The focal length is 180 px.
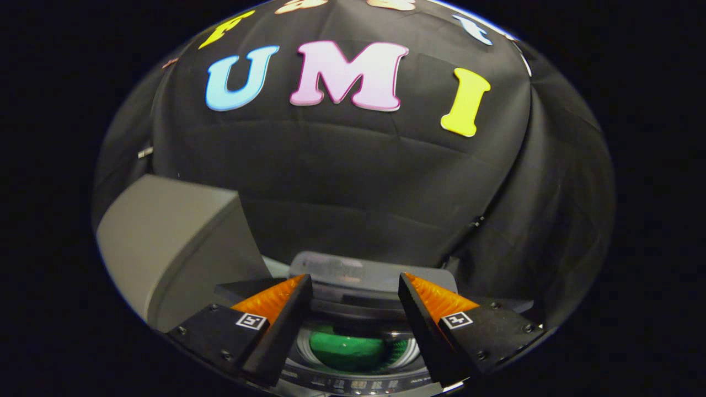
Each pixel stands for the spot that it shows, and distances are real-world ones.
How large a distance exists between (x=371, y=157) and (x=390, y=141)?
0.090 metres

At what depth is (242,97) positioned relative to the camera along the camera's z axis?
437 millimetres

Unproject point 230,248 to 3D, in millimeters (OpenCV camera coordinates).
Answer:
(-182, 69, 204)

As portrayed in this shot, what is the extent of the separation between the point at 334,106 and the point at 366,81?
0.142 m

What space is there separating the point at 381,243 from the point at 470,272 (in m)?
0.545

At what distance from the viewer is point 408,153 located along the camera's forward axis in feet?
1.923

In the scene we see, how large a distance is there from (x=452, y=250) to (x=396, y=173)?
0.624 meters

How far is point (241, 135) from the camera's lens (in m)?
0.534

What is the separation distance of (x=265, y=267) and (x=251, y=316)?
30.6 centimetres

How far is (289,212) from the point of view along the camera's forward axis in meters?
0.746

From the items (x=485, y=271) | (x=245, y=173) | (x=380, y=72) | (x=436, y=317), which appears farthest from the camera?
(x=485, y=271)

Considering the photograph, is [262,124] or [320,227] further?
[320,227]

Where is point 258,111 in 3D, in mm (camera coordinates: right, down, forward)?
(-352, -387, 486)

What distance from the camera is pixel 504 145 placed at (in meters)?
0.531

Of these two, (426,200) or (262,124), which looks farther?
(426,200)

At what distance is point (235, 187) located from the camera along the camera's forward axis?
667mm

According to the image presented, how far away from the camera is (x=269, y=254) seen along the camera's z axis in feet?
3.032

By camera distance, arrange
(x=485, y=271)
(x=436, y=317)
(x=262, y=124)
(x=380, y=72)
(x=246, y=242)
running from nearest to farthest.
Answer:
(x=436, y=317) < (x=246, y=242) < (x=380, y=72) < (x=262, y=124) < (x=485, y=271)

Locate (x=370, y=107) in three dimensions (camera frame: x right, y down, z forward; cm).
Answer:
(4.1, -35.8, 49.2)

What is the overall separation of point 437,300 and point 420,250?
85.9 centimetres

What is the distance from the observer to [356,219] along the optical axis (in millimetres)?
764

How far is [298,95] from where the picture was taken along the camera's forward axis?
1.523ft

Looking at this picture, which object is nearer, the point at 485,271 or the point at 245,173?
the point at 245,173
